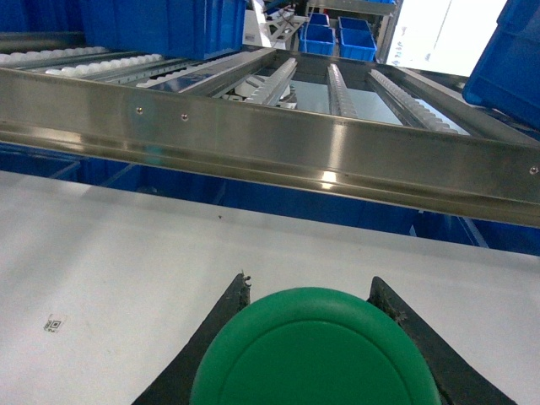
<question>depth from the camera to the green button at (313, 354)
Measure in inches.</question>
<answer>approx. 2.4 inches</answer>
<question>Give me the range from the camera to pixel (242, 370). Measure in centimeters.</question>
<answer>approx. 9.2 centimeters</answer>
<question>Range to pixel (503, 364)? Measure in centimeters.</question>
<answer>approx. 36.0 centimeters</answer>
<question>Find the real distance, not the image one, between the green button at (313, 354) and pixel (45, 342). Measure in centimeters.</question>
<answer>approx. 36.3 centimeters</answer>
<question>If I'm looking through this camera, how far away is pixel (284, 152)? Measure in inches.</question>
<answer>approx. 16.2 inches</answer>
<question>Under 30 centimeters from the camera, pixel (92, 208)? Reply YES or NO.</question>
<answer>NO</answer>
